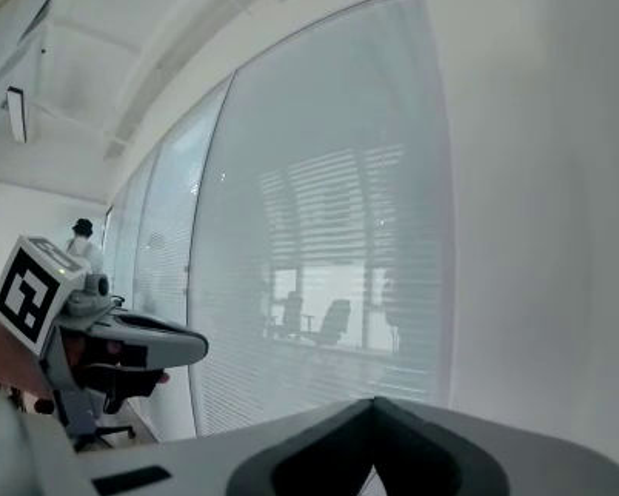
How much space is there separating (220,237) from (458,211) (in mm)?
821

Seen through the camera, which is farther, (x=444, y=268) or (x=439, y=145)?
(x=439, y=145)

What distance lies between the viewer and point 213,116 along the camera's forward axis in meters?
1.257

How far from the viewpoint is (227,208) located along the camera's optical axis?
3.065 ft

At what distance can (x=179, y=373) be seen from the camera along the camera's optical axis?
1.030m

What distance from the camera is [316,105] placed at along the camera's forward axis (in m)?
0.752

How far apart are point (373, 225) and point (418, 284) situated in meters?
0.177

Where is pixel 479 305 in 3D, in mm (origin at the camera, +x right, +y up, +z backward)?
(315, -103, -347)

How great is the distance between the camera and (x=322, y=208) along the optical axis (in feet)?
2.111

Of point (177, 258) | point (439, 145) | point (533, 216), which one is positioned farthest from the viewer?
point (177, 258)

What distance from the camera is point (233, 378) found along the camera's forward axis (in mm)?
776

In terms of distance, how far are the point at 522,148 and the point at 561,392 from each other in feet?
1.649

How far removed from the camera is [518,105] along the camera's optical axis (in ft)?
1.188

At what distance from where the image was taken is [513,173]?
1.153ft

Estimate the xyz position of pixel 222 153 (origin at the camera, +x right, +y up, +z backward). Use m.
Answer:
(-0.402, 0.428, -1.060)

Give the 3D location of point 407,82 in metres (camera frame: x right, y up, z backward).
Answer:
(0.245, 0.482, -0.563)

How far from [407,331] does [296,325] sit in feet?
1.028

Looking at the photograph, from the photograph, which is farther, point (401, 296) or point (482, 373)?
point (401, 296)

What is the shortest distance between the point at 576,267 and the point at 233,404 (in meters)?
1.090

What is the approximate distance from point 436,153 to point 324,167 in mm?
313

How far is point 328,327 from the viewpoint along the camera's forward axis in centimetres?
56.8

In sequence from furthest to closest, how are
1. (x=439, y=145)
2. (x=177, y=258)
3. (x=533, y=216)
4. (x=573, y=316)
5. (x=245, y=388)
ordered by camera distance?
(x=177, y=258), (x=245, y=388), (x=439, y=145), (x=533, y=216), (x=573, y=316)

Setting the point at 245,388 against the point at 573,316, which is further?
the point at 245,388
